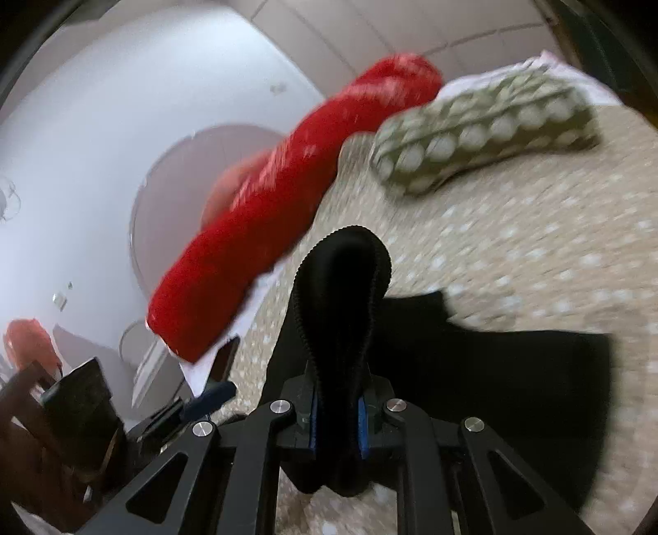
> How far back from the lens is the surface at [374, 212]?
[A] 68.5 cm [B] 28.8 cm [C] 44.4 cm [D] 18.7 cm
[C]
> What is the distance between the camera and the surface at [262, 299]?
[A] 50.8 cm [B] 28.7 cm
[A]
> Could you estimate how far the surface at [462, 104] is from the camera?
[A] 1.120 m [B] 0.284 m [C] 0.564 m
[B]
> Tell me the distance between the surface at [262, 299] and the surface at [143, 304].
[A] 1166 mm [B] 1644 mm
[A]
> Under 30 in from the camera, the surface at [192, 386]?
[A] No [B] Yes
[B]
